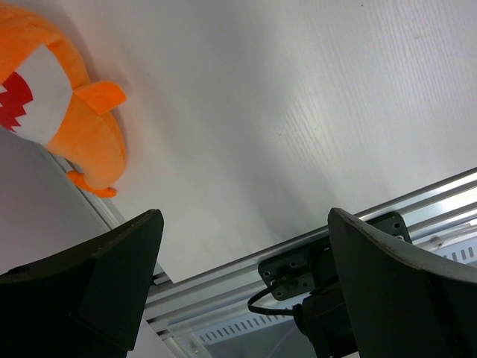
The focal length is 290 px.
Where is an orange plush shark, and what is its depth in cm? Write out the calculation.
Pixel: (52, 106)
Opposite edges: (26, 138), (83, 65)
Apparent size = √((83 - 26)² + (138 - 65)²) = 93 px
Real size ≈ 8.7 cm
Distance = focal length · real size / apparent size = 290 · 8.7 / 93 = 27.1 cm
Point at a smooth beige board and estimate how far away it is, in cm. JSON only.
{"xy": [272, 112], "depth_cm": 32.3}
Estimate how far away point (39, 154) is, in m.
0.396
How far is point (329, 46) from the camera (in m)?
0.293
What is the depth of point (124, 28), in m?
0.296
